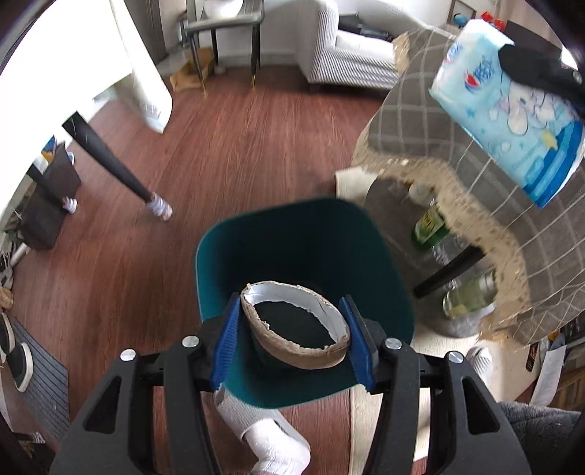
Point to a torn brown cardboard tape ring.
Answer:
(295,326)

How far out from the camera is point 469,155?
145 mm

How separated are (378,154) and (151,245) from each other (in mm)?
597

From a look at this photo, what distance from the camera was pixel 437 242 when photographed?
0.397m

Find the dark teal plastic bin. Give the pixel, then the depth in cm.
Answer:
[293,237], 34.4 cm

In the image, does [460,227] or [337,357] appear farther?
[460,227]

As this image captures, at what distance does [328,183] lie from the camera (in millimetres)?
683

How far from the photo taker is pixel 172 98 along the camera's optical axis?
0.992 m

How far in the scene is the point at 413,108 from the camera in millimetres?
195

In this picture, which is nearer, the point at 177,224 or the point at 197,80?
the point at 177,224

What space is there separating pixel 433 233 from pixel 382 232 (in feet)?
0.365

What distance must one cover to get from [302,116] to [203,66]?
88.0cm

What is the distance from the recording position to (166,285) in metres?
0.496

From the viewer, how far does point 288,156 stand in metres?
0.737

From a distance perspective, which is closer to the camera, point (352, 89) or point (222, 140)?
point (222, 140)

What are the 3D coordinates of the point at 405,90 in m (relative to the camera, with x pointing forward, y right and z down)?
(0.194, 0.130, -0.170)

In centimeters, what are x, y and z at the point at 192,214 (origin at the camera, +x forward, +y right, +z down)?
(60.2, -28.9, -6.6)

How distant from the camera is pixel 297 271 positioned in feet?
1.531

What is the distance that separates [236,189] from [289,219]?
40.6 centimetres
